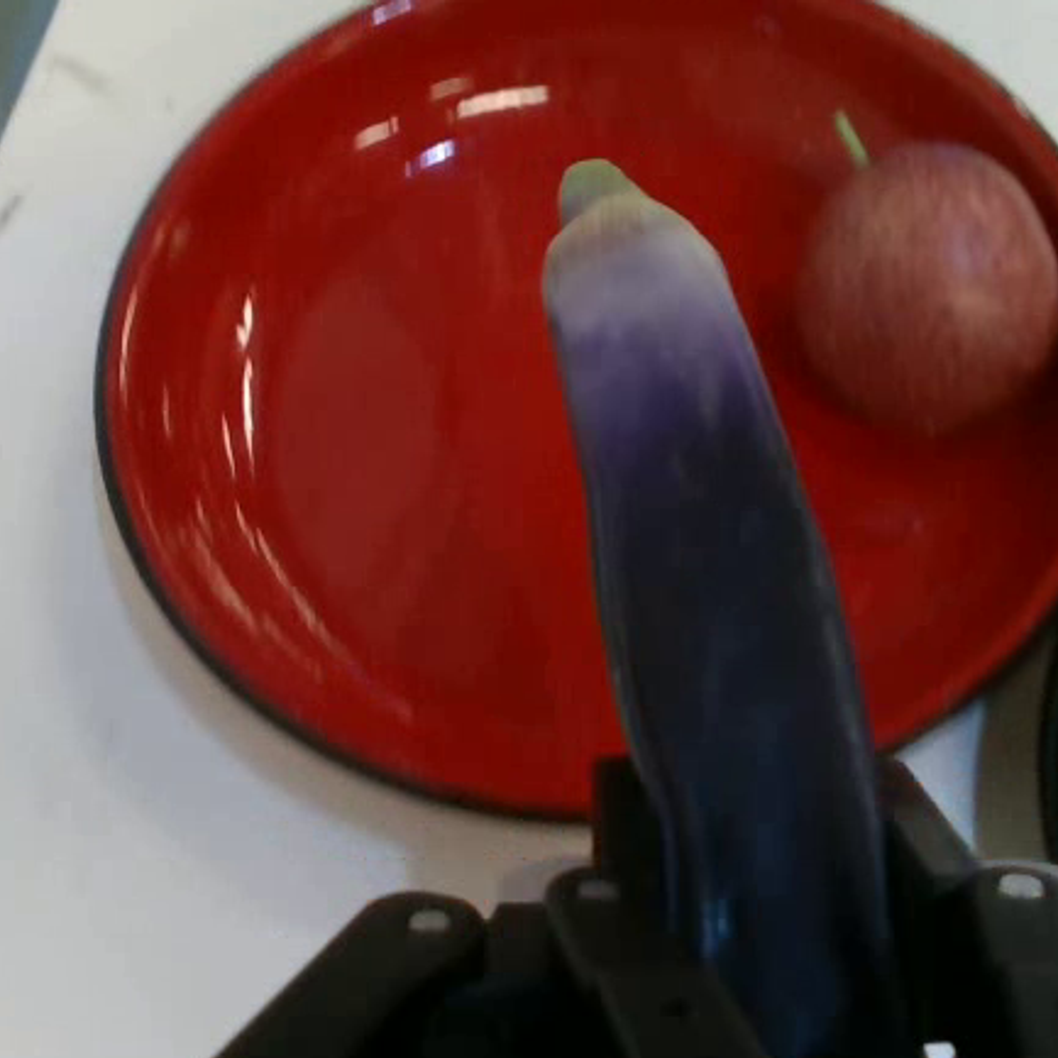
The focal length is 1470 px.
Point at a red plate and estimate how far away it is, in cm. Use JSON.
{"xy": [316, 467], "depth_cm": 38.1}
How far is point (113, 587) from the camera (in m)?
0.374
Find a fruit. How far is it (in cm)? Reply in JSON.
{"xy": [929, 287], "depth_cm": 32.6}
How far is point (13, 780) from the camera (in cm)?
35.6
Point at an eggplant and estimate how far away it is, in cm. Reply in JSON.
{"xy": [717, 663], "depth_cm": 15.5}
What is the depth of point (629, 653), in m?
0.159
